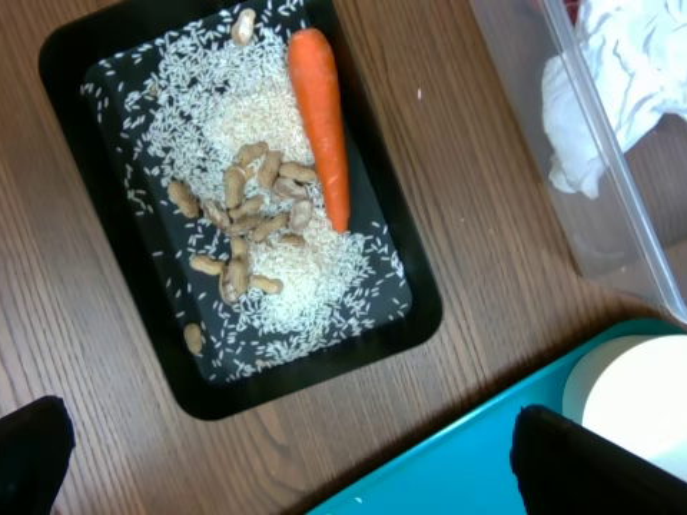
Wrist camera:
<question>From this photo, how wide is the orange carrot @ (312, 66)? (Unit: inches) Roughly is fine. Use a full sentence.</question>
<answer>Width-wise, the orange carrot @ (312, 66) comes in at 1in.</answer>
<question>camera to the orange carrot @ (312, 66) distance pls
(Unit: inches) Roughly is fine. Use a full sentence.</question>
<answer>The camera is separated from the orange carrot @ (312, 66) by 12in.</answer>
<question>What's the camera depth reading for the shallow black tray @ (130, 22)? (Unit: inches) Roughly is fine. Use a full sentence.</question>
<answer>The depth at the shallow black tray @ (130, 22) is 12in.</answer>
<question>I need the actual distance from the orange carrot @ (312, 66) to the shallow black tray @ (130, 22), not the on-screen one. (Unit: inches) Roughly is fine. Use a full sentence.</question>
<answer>Taking depth into account, the orange carrot @ (312, 66) and the shallow black tray @ (130, 22) are 5in apart.</answer>
